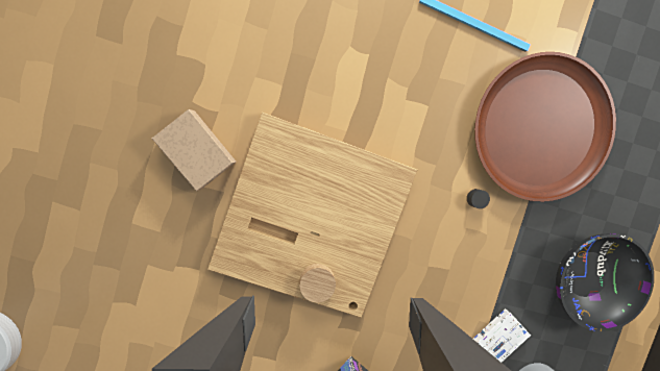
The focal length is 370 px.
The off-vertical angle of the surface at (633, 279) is 43°.
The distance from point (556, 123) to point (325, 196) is 0.332 m.
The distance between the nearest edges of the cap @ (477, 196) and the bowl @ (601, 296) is 0.126 m.
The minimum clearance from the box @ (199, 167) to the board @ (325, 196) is 0.012 m.
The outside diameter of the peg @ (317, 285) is 0.046 m.
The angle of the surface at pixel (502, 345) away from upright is 90°.
